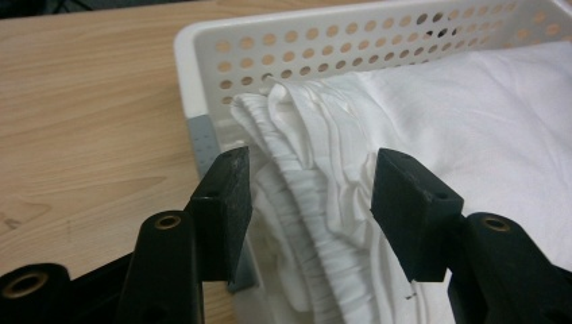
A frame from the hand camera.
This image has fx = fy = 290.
<question>Camera distance of point <440, 238>? Report lengths in metres. Round it.</question>
<answer>0.07</answer>
<question>How far does the camera sit from point <520, 80>? Report lengths in metres. Round it.</question>
<answer>0.19</answer>
<question>What's the depth of point <479, 216> in this frame? Report lengths in metres. Round it.</question>
<answer>0.07</answer>
<question>From where the camera is, is point <321, 85> the more distant one compared to point <317, 280>?</question>
<answer>Yep.</answer>
<question>How far off is point <296, 189> from whoever took this picture? Report lengths in metres. Round it.</question>
<answer>0.13</answer>
<question>distance camera point <359, 145>
Report lengths in metres. Round it.</question>
<answer>0.14</answer>
